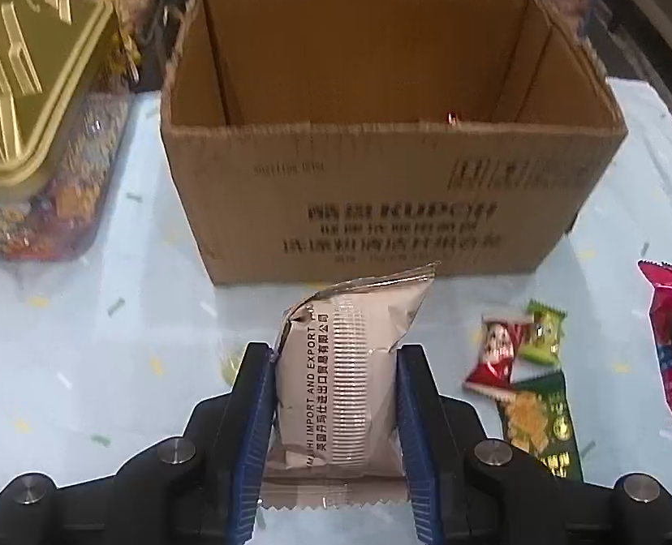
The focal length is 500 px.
In camera coordinates, the cardboard box @ (389, 177) has a depth of 9.4 inches.
The Euclidean distance from the cardboard box @ (389, 177) to the spot at pixel (115, 412) measures 8.8 inches.
From the silver packet @ (348, 371) to the spot at pixel (213, 216) it is 6.8 inches.
Judging by eye, the silver packet @ (348, 371) is 4.3 inches from the camera.
